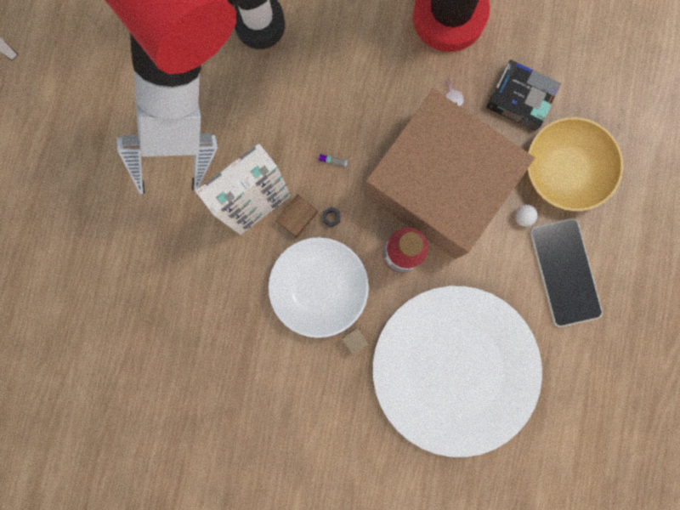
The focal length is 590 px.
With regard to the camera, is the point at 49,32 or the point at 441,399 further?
the point at 49,32

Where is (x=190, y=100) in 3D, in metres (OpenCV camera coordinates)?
(-0.152, -0.158, 0.599)

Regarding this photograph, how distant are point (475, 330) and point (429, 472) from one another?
0.705ft

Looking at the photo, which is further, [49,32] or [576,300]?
[49,32]

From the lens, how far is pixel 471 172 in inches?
31.00

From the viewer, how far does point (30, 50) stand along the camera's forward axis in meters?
0.913

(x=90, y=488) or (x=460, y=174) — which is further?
(x=90, y=488)

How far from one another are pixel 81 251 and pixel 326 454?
1.556 feet

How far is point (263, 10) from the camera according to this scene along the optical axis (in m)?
0.832

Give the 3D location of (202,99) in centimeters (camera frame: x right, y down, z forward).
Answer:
(-21.1, -24.0, 90.3)

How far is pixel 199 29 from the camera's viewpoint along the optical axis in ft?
1.689

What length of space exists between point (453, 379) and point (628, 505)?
0.305 meters

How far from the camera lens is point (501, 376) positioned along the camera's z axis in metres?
0.854

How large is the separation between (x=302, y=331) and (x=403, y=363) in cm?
15.5

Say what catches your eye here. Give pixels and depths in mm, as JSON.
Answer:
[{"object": "ball", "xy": [525, 215], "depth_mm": 850}, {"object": "bowl", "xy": [575, 164], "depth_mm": 883}, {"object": "nut", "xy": [326, 212], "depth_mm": 870}, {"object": "block", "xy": [297, 216], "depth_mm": 860}]

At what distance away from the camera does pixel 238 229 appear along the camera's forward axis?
0.841m

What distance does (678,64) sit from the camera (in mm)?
901

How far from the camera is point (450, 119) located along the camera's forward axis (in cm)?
79.5
